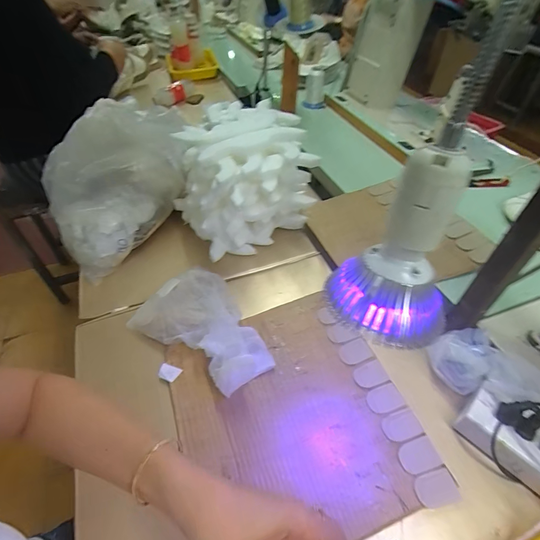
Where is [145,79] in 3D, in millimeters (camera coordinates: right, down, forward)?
(-413, -629, 1084)

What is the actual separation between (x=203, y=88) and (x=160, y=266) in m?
0.699

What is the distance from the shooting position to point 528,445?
1.217ft

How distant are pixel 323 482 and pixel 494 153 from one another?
2.926 feet

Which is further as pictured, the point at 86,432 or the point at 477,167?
the point at 477,167

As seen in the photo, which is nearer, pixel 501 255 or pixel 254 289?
pixel 501 255

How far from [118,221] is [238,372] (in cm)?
35.9

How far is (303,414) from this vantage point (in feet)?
1.399

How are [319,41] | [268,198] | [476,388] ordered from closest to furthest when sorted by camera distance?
[476,388], [268,198], [319,41]

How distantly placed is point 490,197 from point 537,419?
0.515 metres

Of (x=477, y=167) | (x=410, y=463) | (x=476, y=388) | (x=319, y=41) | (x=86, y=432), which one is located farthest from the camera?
(x=319, y=41)

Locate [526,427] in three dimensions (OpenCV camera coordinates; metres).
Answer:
(0.296, 0.181, 0.378)

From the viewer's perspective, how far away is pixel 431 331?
23.1cm

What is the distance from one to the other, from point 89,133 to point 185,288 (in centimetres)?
32.4

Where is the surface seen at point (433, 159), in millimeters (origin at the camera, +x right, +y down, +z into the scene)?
(91, -62, 183)

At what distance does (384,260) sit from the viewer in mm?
229

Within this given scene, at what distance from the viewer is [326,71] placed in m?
1.065

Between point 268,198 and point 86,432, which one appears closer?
point 86,432

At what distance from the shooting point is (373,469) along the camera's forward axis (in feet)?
1.256

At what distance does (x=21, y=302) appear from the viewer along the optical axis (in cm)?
139.0

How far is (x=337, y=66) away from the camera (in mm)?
1120

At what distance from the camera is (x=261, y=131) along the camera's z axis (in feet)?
1.940

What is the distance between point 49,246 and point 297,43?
1296 millimetres
